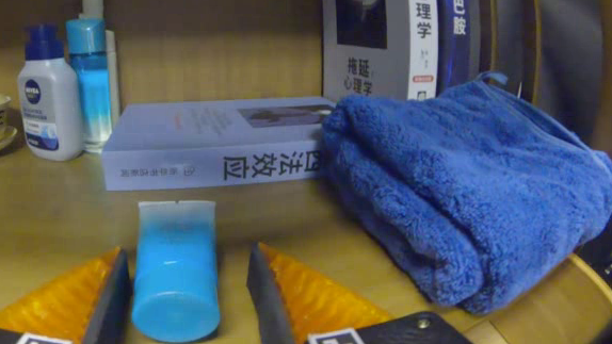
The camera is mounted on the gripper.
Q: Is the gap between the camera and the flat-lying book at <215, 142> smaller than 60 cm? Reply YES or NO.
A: YES
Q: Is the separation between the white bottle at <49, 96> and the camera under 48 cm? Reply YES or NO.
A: YES
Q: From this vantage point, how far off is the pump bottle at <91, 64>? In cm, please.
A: approx. 25.3 cm
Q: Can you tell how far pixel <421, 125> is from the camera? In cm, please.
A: approx. 19.2 cm
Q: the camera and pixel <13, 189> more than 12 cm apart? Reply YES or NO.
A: YES
